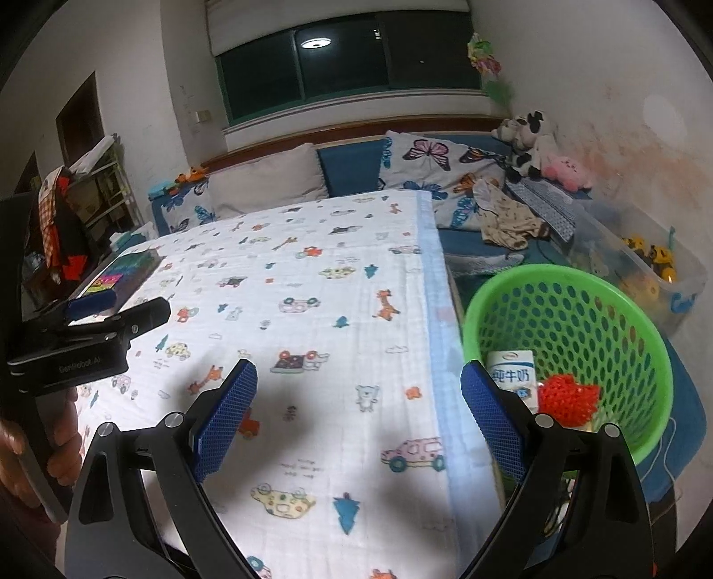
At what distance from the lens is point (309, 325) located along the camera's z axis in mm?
300

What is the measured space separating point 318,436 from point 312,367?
7.3 cm

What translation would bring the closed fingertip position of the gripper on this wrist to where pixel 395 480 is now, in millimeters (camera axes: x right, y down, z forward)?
(25, 98, 27)

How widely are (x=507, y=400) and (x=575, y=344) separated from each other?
1.169 ft

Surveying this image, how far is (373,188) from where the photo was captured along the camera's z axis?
4.219ft

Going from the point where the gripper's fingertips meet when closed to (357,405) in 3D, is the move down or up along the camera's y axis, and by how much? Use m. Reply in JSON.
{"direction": "down", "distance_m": 0.061}

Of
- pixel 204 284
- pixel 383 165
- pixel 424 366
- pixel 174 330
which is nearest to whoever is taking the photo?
pixel 424 366

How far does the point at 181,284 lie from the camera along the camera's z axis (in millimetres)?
432

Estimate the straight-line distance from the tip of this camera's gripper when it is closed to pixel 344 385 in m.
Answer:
0.113

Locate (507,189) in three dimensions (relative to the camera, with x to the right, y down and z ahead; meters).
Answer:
(0.710, -0.469, 1.112)

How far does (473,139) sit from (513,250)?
2.240 feet

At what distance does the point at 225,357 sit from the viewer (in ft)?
0.906

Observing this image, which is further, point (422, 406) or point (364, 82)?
point (364, 82)

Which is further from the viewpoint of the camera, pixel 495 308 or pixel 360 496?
pixel 495 308

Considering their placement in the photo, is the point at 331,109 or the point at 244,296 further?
the point at 331,109

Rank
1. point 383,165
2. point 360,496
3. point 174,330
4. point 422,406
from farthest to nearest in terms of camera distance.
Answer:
1. point 383,165
2. point 174,330
3. point 422,406
4. point 360,496

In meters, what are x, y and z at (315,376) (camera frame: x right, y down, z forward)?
(-0.039, 0.082, 0.242)

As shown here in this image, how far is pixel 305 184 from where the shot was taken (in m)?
1.211

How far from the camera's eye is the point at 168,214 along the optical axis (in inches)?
52.91

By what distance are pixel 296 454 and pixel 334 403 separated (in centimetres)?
5.5

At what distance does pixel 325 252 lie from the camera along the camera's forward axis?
42.8cm

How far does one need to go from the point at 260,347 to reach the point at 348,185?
1161 millimetres

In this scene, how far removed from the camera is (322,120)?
5.715 ft

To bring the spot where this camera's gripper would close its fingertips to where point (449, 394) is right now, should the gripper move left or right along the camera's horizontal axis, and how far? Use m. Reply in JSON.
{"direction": "right", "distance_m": 0.073}

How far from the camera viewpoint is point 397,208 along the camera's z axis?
0.529m

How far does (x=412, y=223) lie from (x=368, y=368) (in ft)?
0.996

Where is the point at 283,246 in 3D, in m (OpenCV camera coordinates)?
(-0.133, -0.073, 0.472)
